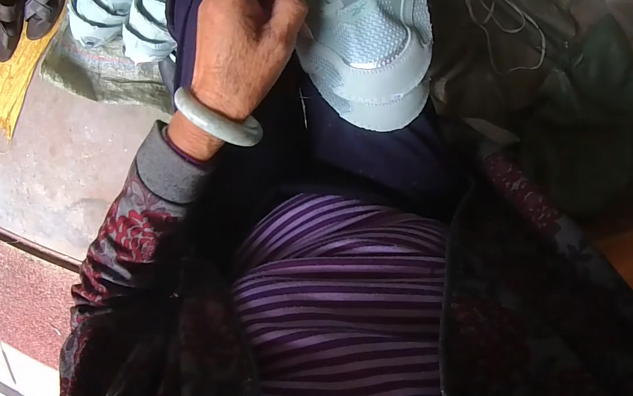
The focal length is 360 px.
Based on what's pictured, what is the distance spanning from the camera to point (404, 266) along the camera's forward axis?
0.26m

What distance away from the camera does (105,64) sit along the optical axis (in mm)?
645

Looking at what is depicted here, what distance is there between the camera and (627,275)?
0.51 m

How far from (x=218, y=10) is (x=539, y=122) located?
0.77 m

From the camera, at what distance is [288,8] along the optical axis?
0.707ft

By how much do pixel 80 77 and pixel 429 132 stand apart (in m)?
0.73

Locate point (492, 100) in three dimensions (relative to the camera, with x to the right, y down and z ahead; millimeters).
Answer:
(405, -225, 737)

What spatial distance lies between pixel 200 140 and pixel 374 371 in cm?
18.5

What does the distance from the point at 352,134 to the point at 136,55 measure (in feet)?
1.57

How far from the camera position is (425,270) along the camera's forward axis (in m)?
0.26

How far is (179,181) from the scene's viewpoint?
24.2cm

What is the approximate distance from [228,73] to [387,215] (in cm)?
18.8

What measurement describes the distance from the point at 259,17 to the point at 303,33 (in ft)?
0.25

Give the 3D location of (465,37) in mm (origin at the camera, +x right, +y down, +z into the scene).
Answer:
(329, -358, 692)

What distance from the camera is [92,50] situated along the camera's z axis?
61.9 cm

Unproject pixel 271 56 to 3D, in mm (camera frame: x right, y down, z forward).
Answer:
(-30, -91, 219)

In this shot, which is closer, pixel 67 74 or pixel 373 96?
pixel 373 96

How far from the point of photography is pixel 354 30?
251 mm

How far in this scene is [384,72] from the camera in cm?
26.1
